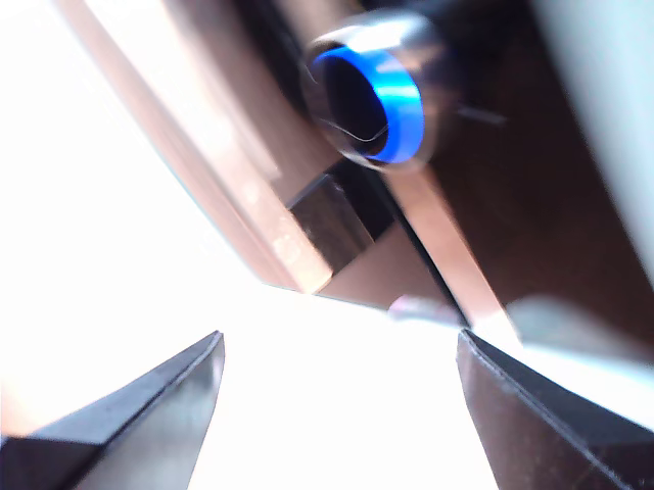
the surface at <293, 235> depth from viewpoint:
22.9 cm
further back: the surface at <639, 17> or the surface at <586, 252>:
The surface at <586, 252>
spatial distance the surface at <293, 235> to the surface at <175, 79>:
8.7 cm
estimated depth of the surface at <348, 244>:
24.0 cm
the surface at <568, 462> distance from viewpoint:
8.1 cm
